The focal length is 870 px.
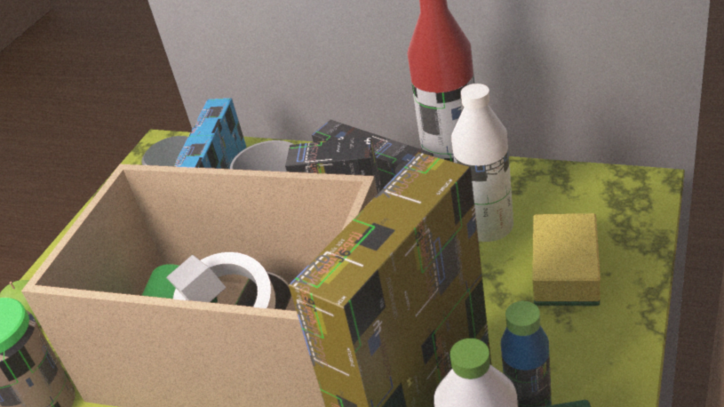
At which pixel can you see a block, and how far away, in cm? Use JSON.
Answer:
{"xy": [195, 281], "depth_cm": 85.5}

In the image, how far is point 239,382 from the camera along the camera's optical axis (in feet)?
2.757

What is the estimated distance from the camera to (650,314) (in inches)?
35.94

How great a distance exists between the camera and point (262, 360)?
31.72 inches

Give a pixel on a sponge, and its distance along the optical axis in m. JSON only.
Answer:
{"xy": [566, 259], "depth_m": 0.936}

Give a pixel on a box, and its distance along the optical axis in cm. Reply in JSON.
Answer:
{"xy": [395, 297], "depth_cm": 68.1}

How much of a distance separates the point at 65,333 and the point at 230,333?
191mm

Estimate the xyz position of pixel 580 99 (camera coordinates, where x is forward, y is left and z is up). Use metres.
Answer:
(1.199, -0.301, 0.144)

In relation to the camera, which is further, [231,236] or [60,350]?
[231,236]

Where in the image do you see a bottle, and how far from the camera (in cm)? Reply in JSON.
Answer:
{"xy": [527, 355], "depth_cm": 77.9}

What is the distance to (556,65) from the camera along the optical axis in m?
1.178

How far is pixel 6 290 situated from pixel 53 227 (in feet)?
5.371

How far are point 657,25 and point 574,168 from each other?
0.206m

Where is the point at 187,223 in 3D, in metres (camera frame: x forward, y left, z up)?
(1.005, 0.200, -0.023)

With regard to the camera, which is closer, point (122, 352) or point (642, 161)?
point (122, 352)

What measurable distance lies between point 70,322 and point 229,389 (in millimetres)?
168

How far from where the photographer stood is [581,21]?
1.125 meters

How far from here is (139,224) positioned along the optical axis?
3.326 feet

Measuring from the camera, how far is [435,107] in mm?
1045

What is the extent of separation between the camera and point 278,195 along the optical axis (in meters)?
0.934
